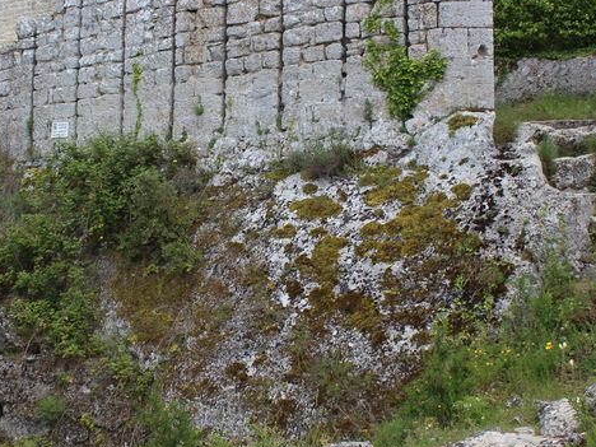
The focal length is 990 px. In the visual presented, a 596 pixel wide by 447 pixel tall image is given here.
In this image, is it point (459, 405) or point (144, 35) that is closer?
point (459, 405)

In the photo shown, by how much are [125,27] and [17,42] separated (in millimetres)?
1934

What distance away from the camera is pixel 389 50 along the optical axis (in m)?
9.81

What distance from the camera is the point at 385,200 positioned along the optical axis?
30.3ft

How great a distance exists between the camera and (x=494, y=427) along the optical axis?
6889 mm

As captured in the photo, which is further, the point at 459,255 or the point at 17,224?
the point at 17,224

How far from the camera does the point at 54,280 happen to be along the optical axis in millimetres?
10305

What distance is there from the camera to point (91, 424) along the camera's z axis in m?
9.03

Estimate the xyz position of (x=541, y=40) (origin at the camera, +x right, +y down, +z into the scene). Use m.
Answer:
(3.11, -2.36, 12.96)

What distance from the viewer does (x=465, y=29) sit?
380 inches

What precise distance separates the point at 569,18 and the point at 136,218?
6.29 metres

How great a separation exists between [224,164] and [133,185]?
3.28 feet

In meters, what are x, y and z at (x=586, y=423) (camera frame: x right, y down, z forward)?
(1.73, 1.20, 6.22)

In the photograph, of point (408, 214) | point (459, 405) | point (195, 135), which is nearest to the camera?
point (459, 405)

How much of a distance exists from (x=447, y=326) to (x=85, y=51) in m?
6.06

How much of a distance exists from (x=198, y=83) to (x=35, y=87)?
8.58ft

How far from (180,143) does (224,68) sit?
0.95m

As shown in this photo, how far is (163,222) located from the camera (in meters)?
10.1

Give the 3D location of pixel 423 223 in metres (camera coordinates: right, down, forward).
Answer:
(1.09, 0.00, 8.87)

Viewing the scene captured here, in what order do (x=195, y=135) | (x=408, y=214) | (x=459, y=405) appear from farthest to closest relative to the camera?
(x=195, y=135)
(x=408, y=214)
(x=459, y=405)

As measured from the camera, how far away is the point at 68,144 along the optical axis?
11295 mm

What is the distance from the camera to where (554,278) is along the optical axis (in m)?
8.05
